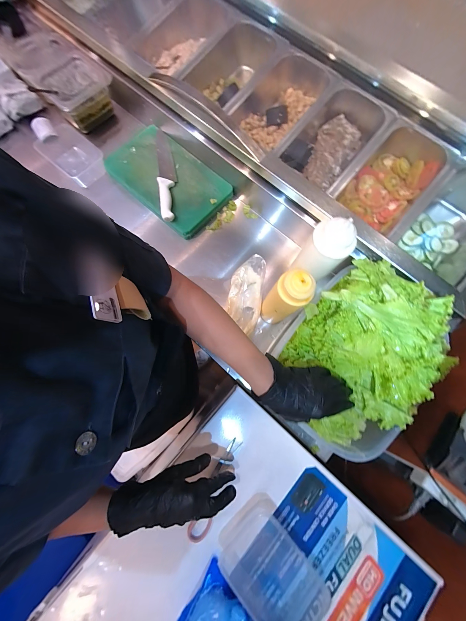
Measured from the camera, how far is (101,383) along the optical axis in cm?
20.6

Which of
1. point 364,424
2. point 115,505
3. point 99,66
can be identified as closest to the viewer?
point 115,505

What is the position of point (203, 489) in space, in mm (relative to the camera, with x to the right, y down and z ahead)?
(-47, 275, 353)

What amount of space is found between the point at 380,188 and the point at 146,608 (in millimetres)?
1001

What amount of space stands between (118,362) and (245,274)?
15.15 inches

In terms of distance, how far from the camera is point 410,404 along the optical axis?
0.385 m

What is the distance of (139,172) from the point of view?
62.4cm

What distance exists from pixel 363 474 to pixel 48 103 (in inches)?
62.33

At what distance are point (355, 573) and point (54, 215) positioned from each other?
0.722 m

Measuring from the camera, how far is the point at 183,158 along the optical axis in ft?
2.127

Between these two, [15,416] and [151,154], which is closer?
[15,416]

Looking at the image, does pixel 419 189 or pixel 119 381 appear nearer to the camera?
pixel 119 381

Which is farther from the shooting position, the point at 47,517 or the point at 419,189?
the point at 419,189

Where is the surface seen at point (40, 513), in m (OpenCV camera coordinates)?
(-0.165, 0.174, 0.196)

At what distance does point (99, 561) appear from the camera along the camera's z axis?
430 mm

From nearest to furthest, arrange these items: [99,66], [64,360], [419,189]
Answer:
1. [64,360]
2. [419,189]
3. [99,66]

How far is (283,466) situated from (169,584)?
0.936 ft

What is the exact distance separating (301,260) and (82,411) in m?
0.418

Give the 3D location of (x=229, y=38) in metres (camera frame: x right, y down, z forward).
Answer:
(-0.011, -0.739, 0.615)

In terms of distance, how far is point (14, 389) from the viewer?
0.146 m

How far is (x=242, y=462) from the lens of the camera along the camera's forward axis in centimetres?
47.6

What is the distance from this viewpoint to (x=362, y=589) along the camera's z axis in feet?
1.407

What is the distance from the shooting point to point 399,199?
1.867ft
